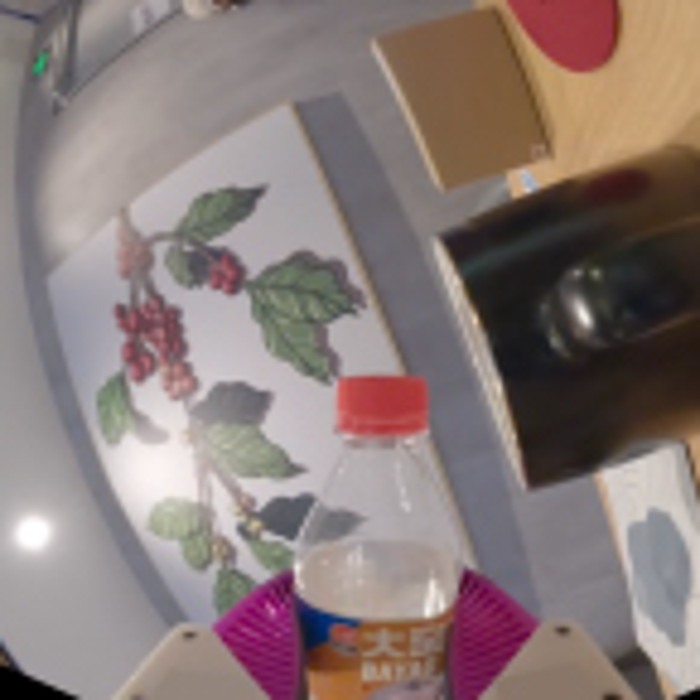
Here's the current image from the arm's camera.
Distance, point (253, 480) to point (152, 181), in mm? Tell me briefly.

In the real scene, point (253, 480) and point (152, 181) are separated by 1116 mm, point to point.

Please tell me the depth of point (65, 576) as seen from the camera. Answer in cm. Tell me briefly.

The z-distance from the camera to point (65, 576) is 118.7 cm.

